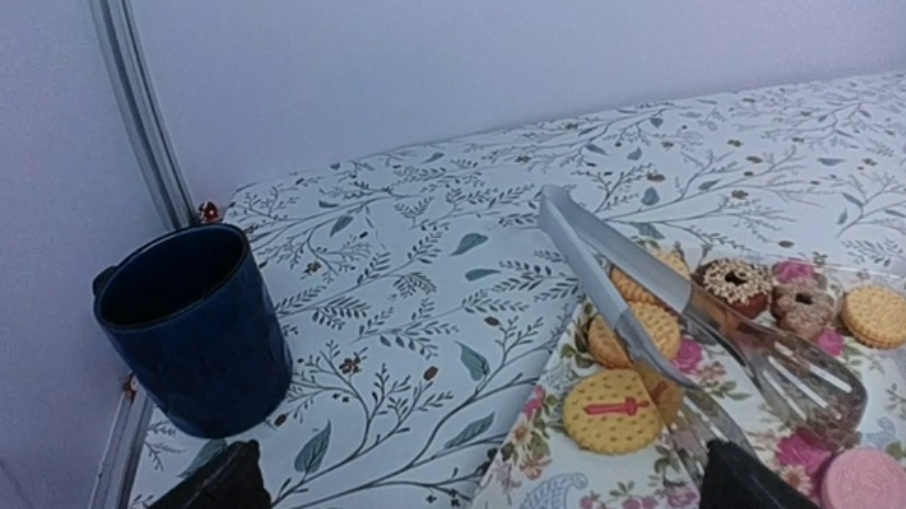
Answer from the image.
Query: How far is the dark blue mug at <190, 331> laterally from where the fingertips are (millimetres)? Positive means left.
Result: +127
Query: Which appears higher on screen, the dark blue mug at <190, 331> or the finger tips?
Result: the dark blue mug at <190, 331>
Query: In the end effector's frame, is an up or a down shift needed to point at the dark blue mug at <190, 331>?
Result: down
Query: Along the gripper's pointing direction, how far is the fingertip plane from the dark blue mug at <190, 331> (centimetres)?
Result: 9.3
